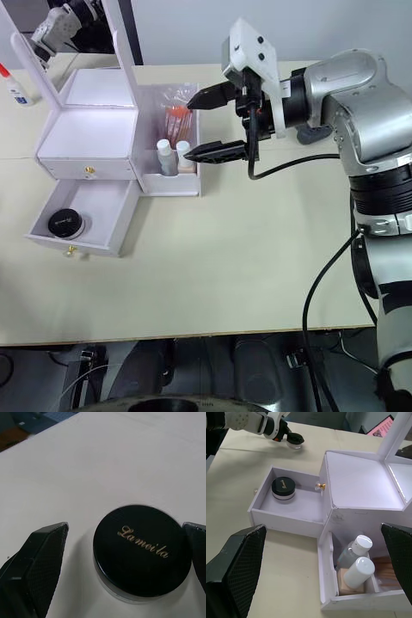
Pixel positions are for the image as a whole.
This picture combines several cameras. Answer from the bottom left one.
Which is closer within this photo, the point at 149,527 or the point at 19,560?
the point at 19,560

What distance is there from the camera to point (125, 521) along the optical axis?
8.9 centimetres

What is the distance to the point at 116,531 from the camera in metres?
0.087

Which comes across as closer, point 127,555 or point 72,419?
point 127,555

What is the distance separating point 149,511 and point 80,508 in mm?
54

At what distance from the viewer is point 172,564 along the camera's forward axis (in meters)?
0.080

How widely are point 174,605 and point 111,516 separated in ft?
0.195

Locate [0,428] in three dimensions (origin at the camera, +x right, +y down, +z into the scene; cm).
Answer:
(-53.2, -44.8, 89.0)

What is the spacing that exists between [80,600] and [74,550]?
30mm

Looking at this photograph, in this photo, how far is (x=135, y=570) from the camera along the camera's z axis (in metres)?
0.078

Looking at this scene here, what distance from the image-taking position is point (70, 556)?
108 mm

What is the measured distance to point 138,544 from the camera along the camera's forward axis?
0.277 feet

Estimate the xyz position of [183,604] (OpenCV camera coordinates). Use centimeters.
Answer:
(4.4, 4.8, 8.9)

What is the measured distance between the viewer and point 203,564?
0.247ft

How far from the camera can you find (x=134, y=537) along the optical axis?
0.086 m

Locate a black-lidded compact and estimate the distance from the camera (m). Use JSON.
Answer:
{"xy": [141, 550], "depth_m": 0.083}

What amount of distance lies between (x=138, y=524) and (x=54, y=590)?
51mm

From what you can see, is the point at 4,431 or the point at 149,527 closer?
the point at 149,527
